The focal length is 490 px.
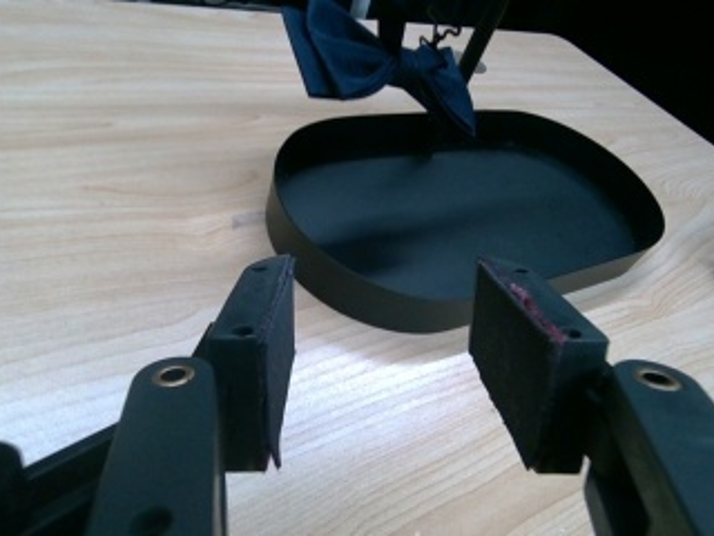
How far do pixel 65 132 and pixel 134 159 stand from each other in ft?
0.144

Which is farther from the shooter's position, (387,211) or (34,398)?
(387,211)

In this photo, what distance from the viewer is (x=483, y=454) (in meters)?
0.220

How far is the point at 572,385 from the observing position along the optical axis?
7.4 centimetres

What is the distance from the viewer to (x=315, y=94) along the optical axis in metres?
0.200

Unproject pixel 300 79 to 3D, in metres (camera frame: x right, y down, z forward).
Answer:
(-0.047, -0.156, 0.399)

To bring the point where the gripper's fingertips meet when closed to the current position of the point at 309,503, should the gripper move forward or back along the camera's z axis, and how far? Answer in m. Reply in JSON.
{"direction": "forward", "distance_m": 0.070}

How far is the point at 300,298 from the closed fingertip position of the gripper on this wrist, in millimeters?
139

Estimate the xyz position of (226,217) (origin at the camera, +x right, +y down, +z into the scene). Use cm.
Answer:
(-7.4, -2.8, 27.1)

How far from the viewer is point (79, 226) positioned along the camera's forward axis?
0.777ft

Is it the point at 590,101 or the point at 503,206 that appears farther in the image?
the point at 590,101

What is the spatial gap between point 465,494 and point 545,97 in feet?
1.482

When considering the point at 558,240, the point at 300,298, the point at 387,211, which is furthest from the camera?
the point at 558,240

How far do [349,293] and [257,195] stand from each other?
9.6 centimetres

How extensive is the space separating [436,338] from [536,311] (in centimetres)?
18.0

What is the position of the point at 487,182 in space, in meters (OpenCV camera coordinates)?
(0.098, -0.065, 0.369)

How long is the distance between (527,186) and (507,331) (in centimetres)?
32.2

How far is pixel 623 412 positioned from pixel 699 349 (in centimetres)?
31.0

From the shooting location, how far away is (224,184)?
0.289m

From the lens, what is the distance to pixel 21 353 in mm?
188

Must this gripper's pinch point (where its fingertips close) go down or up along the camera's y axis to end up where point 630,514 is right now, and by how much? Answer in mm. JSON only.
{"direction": "down", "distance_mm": 24}

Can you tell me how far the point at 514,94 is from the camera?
503 millimetres

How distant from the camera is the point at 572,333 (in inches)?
2.92

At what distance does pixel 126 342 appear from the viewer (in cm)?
20.5

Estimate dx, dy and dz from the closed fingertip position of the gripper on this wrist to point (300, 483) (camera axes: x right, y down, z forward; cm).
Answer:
(-2.7, 7.7, 7.4)

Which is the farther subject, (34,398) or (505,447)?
(505,447)

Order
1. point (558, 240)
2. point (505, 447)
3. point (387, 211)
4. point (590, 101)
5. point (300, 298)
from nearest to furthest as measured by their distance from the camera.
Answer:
1. point (505, 447)
2. point (300, 298)
3. point (387, 211)
4. point (558, 240)
5. point (590, 101)
